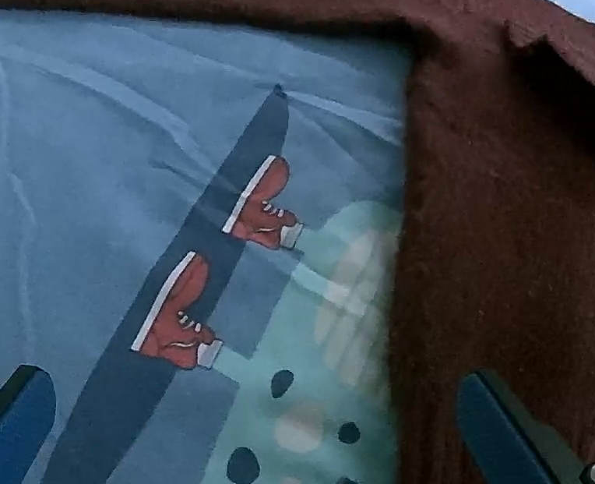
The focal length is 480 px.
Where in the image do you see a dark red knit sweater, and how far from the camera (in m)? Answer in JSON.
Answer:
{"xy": [546, 203], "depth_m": 0.220}

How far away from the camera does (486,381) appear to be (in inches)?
3.95

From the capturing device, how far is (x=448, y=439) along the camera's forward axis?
15.2 cm

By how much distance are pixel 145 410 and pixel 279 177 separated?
0.369 feet

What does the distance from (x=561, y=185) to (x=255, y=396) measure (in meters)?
0.190

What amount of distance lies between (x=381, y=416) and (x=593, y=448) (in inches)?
4.06

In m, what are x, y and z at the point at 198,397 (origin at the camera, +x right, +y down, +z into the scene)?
(-0.034, 0.054, 0.158)

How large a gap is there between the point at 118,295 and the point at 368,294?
97 mm

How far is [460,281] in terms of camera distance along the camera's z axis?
18.6 cm

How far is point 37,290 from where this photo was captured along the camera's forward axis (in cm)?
16.2

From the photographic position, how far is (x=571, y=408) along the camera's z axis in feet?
0.569

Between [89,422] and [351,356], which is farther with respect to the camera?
[351,356]

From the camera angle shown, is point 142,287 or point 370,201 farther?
point 370,201

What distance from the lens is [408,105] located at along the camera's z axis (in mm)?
235

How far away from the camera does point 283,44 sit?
251 mm

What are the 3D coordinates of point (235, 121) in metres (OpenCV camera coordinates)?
(-0.029, -0.057, 0.220)

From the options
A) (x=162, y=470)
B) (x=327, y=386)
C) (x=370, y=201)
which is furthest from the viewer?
(x=370, y=201)

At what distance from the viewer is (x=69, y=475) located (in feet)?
0.441
